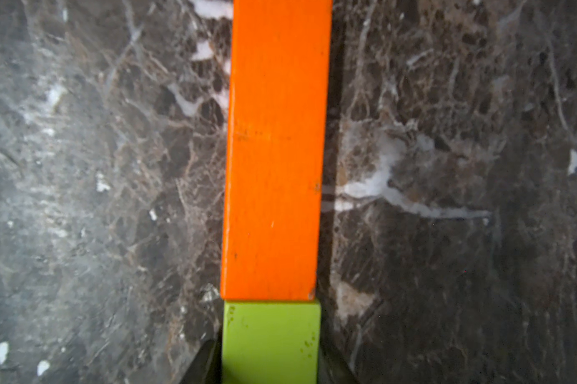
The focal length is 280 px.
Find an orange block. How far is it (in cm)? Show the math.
Pixel: (282, 7)
Edges: (227, 135), (323, 140)
Span in pixels = sqrt((323 - 227)^2 + (140 - 135)^2) = 96 px
Actual span ≈ 2.8 cm
Depth = focal length * actual span / span in pixels = 280 * 2.8 / 96 = 8.2 cm
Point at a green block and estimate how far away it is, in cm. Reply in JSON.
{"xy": [271, 333], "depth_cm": 8.3}
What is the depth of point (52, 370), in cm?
9.2
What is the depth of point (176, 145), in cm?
9.3
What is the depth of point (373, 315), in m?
0.103
